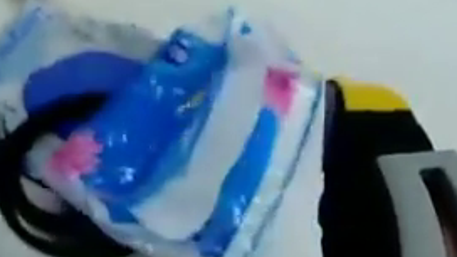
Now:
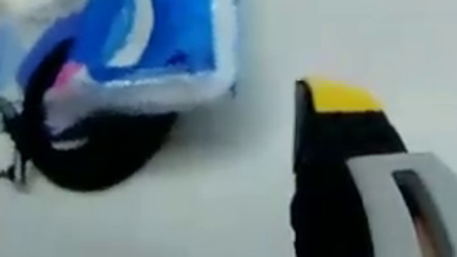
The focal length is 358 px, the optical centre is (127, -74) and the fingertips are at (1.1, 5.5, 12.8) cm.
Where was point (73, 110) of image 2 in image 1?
[59, 190]
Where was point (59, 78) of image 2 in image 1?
[63, 147]
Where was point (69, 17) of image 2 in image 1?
[115, 57]
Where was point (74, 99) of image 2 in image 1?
[67, 189]
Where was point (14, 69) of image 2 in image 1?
[25, 73]
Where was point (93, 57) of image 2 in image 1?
[114, 166]
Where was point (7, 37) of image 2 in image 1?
[35, 28]
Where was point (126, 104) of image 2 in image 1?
[119, 239]
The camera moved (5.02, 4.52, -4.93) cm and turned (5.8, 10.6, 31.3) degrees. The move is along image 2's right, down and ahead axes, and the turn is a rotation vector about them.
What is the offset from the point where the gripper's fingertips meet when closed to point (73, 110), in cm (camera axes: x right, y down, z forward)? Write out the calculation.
Same point in image 1: (59, 190)
Lens distortion: too large to triangulate
Depth by eye: about 16.5 cm
Right of the camera: about -2.8 cm
Down from the camera: about 9.4 cm
Offset = (right, down, depth) - fingertips = (-2.8, 9.4, 16.5) - (1.1, 5.5, 12.8) = (-3.9, 3.9, 3.7) cm
Between the fingers? no
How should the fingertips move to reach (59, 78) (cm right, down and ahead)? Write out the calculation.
Same point in image 1: (63, 147)
Lens distortion: too large to triangulate
Depth by eye: about 19.9 cm
Right of the camera: about -4.1 cm
Down from the camera: about 9.1 cm
Offset = (right, down, depth) - fingertips = (-4.1, 9.1, 19.9) - (1.1, 5.5, 12.8) = (-5.2, 3.6, 7.1) cm
Between the fingers? no
